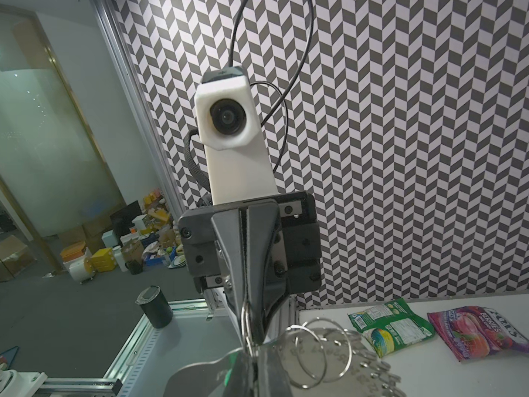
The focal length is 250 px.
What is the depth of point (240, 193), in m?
0.179
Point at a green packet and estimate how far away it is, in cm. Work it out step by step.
Location: (391, 327)
Edge pixels: (384, 304), (401, 348)
Size in the image = √((401 − 384)² + (348 − 304)²) = 47 px
Real size ≈ 12.0 cm
Depth = focal length × real size ÷ size in the image = 250 × 12.0 ÷ 47 = 63.8 cm
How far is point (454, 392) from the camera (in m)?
0.499
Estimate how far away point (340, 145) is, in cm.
56.6
